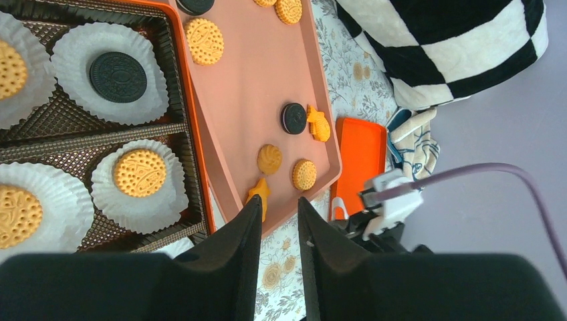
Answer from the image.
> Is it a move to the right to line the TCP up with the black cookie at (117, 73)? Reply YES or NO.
NO.
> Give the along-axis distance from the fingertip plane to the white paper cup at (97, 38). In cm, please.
Approximately 16.1 cm.
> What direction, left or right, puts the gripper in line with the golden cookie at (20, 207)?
Left.
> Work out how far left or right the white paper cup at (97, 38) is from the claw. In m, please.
0.162 m left.
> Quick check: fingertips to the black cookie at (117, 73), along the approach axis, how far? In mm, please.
Approximately 146 mm.
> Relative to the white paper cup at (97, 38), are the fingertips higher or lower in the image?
Lower.
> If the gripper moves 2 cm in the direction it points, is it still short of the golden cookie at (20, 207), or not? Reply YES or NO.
YES.
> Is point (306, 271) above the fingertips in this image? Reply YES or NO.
NO.
